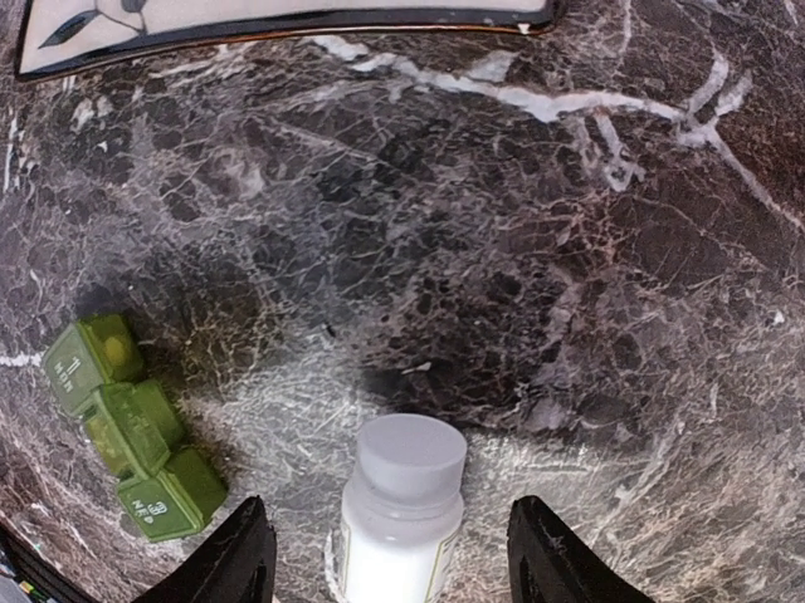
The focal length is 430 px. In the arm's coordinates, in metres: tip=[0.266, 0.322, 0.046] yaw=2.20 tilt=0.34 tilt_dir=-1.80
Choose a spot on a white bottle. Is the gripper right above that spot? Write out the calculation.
White bottle: at (404, 503)
Going straight down, the gripper lands at: (395, 511)
Error right in the picture ≈ 0.002 m
Error up in the picture ≈ 0.003 m
Picture right, in the arm's axes = (cos(yaw), sin(yaw)) = (cos(2.20), sin(2.20)) = (-0.589, 0.808)
Picture up, in the arm's axes = (-sin(yaw), cos(yaw)) = (-0.808, -0.589)
Move = error right · picture right + error up · picture up = 0.002 · (-0.589, 0.808) + 0.003 · (-0.808, -0.589) = (-0.004, 0.000) m
New position = tip + move = (0.266, 0.322) + (-0.004, 0.000) = (0.262, 0.322) m
Distance to move = √((-0.004)² + 0.000²) = 0.004 m
Lined up (within 0.02 m)? 0.004 < 0.02, so yes
